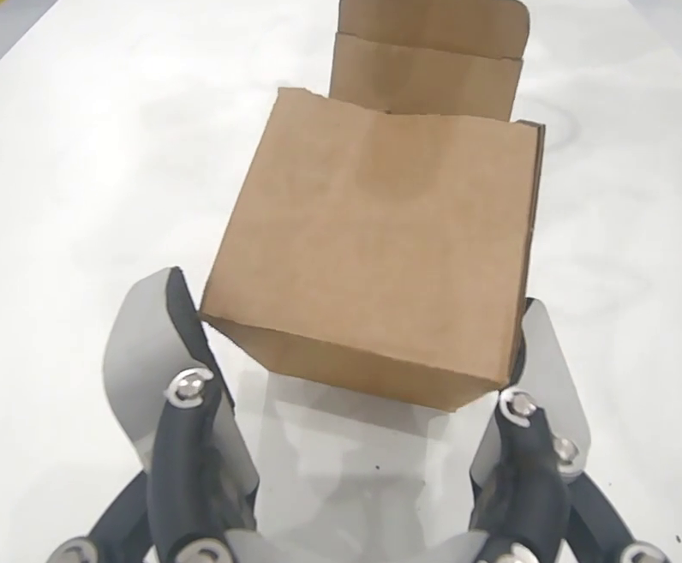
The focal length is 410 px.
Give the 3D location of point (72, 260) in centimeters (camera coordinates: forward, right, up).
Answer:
(21.5, -13.9, 1.1)

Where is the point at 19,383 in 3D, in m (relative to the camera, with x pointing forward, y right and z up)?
(0.175, -0.138, -0.044)

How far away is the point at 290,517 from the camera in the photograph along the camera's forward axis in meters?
0.14

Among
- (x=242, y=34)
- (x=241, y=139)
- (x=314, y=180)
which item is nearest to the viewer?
(x=314, y=180)

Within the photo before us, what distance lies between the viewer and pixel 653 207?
9.28 inches

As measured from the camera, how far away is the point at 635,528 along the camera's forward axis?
0.14 meters

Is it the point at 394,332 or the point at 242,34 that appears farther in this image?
the point at 242,34

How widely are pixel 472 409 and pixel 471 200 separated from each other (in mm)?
92

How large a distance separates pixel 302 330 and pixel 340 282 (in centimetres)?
1.5

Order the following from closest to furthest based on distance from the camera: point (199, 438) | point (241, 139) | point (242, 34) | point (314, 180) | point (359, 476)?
point (199, 438)
point (314, 180)
point (359, 476)
point (241, 139)
point (242, 34)

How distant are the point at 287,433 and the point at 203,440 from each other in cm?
8.8

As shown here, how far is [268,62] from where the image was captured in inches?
12.94

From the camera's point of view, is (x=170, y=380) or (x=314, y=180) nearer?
(x=170, y=380)

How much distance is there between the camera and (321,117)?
0.425 ft

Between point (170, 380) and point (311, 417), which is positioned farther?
point (311, 417)

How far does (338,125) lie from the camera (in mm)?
128

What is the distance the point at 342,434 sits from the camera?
0.16 meters

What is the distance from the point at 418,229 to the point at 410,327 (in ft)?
0.09

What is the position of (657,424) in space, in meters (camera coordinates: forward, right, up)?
(0.159, 0.133, -0.060)

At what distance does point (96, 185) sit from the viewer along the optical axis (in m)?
0.25

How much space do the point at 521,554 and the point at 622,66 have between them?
0.42 metres

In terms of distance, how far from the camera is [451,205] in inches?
4.61

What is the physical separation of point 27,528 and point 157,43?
0.36m
